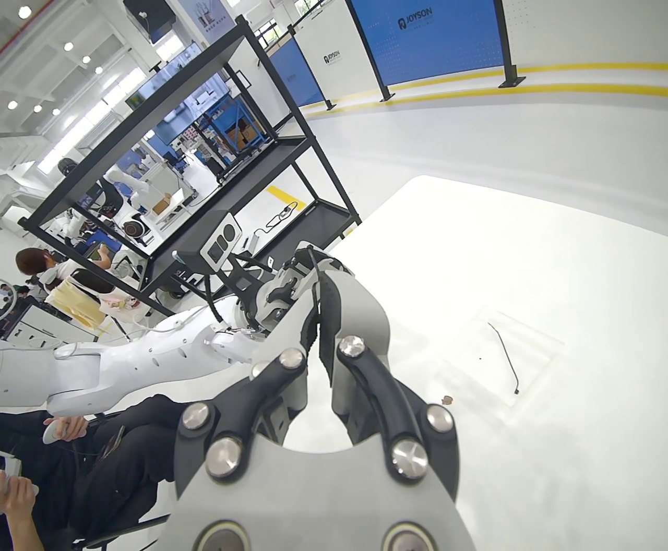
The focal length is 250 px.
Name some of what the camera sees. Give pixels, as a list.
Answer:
- clear plastic sheet (536, 343)

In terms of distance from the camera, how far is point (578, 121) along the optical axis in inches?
51.91

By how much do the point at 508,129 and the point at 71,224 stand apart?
10.042ft

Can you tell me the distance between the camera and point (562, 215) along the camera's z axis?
0.38m

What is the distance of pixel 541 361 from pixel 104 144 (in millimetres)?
990

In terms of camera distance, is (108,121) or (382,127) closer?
(382,127)

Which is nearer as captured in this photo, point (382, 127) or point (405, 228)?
point (405, 228)

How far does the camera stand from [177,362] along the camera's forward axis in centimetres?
38.7

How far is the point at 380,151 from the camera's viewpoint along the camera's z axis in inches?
92.02

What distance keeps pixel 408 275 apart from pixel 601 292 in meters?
0.26

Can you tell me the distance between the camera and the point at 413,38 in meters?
2.26

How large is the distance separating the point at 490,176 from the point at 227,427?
1.78m

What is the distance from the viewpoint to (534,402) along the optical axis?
274 mm

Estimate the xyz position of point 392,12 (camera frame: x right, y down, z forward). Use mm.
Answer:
(619, -2500, 2197)

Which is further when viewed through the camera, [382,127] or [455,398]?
[382,127]

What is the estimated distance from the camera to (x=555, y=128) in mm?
1380

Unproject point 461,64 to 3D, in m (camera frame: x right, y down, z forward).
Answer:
(1.204, -1.912, 2.124)

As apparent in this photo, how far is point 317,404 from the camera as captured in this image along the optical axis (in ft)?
1.35
